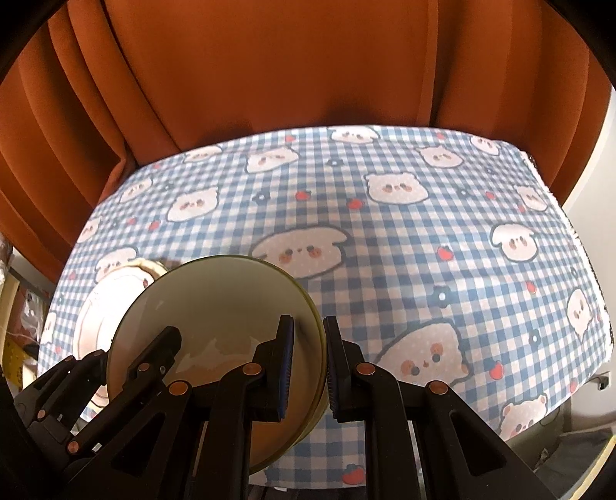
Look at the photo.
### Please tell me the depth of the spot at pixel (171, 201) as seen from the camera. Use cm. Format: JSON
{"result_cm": 37.9}

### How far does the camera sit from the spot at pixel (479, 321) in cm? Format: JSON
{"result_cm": 21.5}

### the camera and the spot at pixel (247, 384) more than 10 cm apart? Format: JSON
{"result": false}

